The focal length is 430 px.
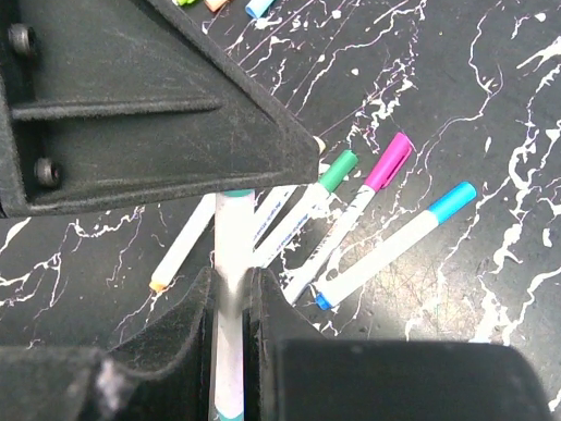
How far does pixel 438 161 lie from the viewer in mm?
290

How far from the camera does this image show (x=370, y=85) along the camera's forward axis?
0.307 meters

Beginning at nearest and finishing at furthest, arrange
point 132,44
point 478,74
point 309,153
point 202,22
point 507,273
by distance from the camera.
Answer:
point 132,44 → point 309,153 → point 507,273 → point 478,74 → point 202,22

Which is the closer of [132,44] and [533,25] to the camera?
[132,44]

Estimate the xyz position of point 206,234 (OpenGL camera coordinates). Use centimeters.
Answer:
(-5.3, -1.7, -30.5)

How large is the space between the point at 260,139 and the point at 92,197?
0.156 feet

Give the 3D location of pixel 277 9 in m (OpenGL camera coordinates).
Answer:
(-0.003, 0.153, -0.330)

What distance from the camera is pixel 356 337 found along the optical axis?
0.907ft

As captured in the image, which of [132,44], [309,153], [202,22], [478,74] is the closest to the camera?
[132,44]

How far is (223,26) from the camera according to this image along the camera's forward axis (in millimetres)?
335

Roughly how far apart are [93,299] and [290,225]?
0.516 feet

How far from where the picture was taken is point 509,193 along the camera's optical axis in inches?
10.99

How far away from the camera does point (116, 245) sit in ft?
1.032

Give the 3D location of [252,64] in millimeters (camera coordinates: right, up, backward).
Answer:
(-22, 109, -325)

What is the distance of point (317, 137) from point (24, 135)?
22.3 cm

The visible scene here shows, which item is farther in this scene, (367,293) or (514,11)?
(514,11)

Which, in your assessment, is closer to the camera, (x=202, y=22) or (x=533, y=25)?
(x=533, y=25)

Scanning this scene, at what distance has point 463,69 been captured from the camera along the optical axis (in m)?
0.299

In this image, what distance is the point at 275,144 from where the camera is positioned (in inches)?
4.83

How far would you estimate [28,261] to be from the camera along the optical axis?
323mm

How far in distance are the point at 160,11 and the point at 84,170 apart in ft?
0.147

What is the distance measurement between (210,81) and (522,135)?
0.805 feet

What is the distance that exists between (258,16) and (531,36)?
18.9cm
